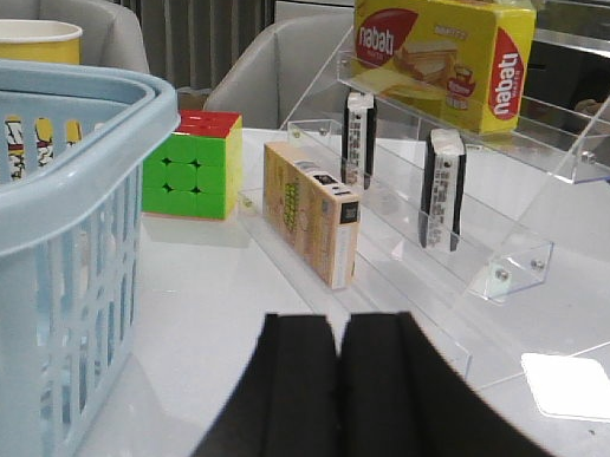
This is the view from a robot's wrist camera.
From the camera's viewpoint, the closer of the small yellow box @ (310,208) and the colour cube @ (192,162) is the small yellow box.
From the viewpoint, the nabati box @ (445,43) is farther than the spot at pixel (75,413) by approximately 125 millimetres.
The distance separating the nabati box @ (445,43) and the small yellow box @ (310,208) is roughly 174 millimetres.
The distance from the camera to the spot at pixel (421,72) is 477 millimetres.
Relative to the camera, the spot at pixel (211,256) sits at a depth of 544 millimetres.
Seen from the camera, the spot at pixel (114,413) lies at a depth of 367 millimetres.
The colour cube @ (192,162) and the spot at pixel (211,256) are 103 millimetres apart.
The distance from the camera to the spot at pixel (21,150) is 386 millimetres.
